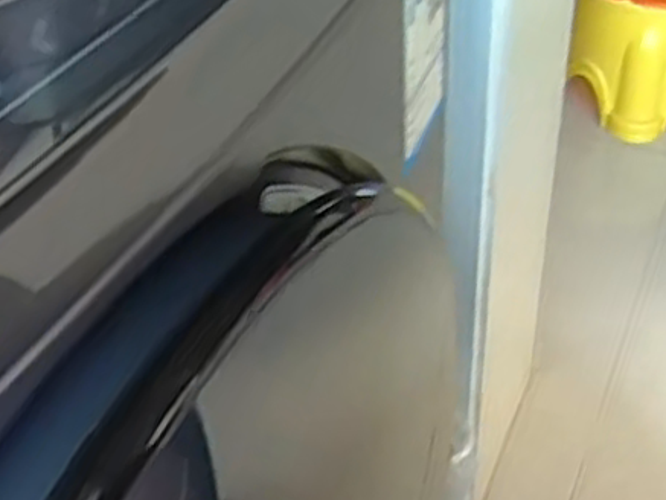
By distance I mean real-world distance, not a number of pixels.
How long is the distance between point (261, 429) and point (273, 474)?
4.7 centimetres

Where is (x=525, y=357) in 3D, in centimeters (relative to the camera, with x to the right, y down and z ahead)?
(22.2, 12.4, 109.8)

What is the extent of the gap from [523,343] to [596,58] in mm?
752

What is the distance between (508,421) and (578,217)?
623mm

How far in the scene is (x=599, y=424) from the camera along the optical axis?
3.594ft

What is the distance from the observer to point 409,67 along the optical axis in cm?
43.2

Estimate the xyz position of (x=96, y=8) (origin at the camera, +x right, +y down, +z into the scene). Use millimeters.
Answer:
(-48, -50, 213)

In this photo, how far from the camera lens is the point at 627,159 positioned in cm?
165.5

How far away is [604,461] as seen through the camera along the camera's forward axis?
1.057 meters

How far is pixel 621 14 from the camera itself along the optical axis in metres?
1.578

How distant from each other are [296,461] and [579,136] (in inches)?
37.12

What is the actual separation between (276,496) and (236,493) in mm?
37

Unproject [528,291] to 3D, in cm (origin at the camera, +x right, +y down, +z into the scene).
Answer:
(21.7, 4.6, 105.8)

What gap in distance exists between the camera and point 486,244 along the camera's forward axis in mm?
773

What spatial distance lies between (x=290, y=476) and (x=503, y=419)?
1.014 feet

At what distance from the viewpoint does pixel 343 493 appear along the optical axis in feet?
3.085

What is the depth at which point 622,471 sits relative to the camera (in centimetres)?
104.7

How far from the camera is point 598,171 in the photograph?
164.3 centimetres

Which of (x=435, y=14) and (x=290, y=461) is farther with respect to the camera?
(x=290, y=461)
